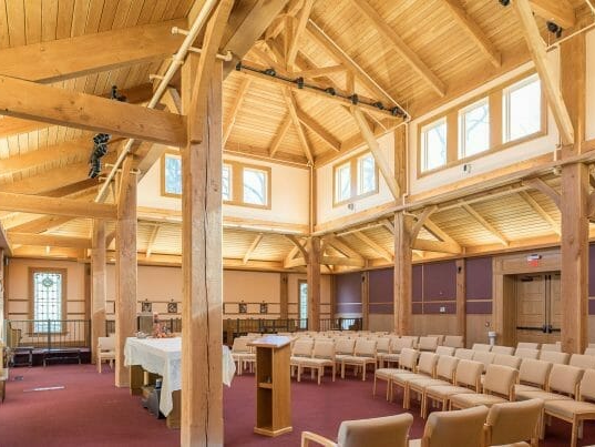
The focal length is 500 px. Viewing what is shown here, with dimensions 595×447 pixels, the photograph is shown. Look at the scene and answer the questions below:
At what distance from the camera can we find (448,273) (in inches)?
588

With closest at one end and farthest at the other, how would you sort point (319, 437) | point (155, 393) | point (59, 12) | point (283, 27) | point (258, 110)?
point (319, 437) → point (59, 12) → point (155, 393) → point (283, 27) → point (258, 110)

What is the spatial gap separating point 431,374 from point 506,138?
5072 mm

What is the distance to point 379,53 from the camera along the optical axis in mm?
11403

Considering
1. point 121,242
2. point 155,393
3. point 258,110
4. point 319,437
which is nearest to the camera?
point 319,437

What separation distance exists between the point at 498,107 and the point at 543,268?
4.47 m

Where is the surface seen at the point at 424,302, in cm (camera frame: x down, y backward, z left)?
(245, -1562, -397)

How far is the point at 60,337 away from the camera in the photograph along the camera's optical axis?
15.3 m

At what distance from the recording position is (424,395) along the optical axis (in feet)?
21.5

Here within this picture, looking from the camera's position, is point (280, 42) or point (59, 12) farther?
point (280, 42)

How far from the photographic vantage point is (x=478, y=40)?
9705 mm

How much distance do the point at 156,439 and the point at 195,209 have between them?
2713 mm

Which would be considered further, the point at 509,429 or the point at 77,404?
the point at 77,404

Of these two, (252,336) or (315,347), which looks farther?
(252,336)

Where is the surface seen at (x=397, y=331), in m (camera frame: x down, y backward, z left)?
(2.47, -11.48, -2.28)

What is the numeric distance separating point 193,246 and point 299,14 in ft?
23.1

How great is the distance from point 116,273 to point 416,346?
20.1 feet

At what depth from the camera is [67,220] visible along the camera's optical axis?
1399cm

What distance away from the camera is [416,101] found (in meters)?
12.0

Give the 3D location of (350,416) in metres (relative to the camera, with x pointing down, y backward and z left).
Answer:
(2.58, -6.66, -0.71)

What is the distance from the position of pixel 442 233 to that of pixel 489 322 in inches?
104

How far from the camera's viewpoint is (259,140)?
1496cm

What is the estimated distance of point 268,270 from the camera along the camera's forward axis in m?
18.7
